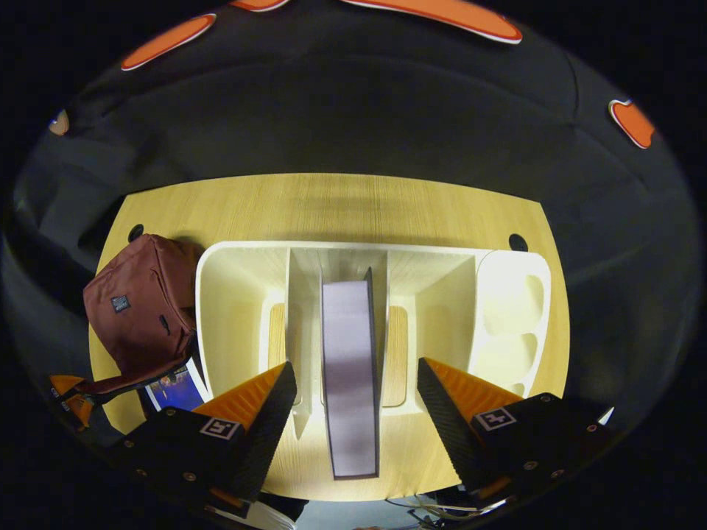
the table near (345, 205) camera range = 41.3 centimeters
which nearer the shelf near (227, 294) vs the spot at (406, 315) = the shelf near (227, 294)
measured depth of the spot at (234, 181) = 41.9 centimeters
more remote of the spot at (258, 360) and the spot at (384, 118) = the spot at (258, 360)
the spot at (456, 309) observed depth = 22.2 centimeters
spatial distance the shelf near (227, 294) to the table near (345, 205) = 27.2 centimeters
